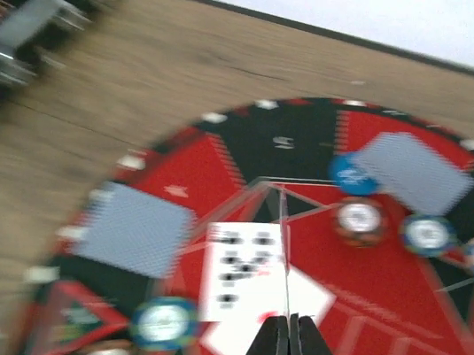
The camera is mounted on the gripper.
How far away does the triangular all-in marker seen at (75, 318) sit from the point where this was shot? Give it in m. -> Around 0.272 m.
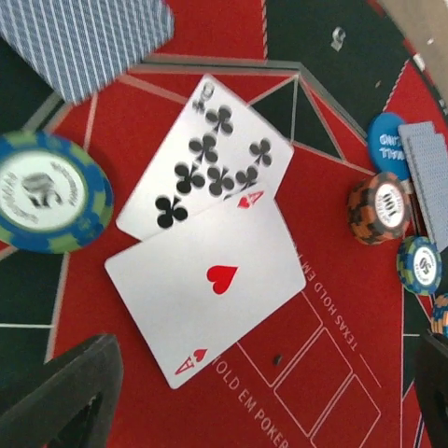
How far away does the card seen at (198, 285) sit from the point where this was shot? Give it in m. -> Around 0.160 m.
